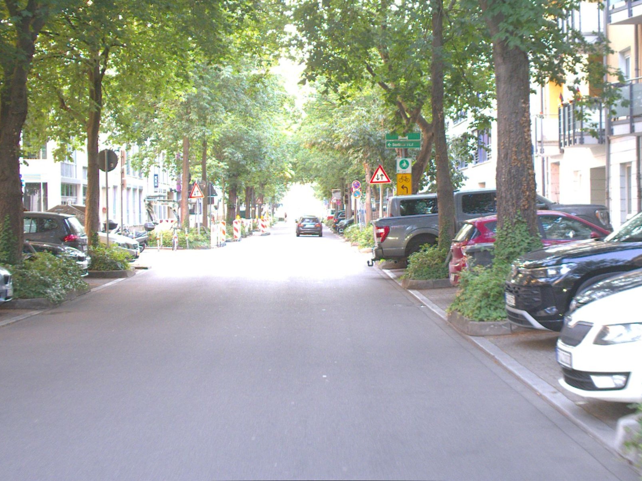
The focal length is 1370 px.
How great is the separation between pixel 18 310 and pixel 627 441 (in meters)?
16.0

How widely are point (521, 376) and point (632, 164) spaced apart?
85.1ft

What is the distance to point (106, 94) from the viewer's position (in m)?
35.7

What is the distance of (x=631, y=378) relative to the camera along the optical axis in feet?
31.8

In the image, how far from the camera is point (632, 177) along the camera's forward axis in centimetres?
3826

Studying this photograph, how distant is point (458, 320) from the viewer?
20002mm

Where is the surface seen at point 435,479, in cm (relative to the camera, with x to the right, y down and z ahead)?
(67, 138, 802)

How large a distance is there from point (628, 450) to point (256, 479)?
97.8 inches

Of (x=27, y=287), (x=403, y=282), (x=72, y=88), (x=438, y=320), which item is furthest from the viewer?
(x=72, y=88)

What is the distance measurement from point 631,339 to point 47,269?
17.0m

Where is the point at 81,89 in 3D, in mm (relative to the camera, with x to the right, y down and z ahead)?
(-6970, -4383, 40028)

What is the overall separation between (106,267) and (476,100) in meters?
10.4

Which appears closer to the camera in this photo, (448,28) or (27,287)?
(27,287)

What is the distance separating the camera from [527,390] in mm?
12226

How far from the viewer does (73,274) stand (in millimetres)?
26626

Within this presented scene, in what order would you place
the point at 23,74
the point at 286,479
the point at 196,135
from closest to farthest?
the point at 286,479, the point at 23,74, the point at 196,135

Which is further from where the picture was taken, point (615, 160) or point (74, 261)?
point (615, 160)

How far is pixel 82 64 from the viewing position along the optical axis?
31.9m

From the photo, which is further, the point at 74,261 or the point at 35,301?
the point at 74,261

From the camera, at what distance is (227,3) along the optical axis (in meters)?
24.3

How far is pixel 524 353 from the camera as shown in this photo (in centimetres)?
1502

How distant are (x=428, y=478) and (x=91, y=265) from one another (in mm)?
21272

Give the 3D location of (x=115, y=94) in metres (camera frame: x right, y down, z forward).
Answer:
(-5.27, -3.72, 35.17)
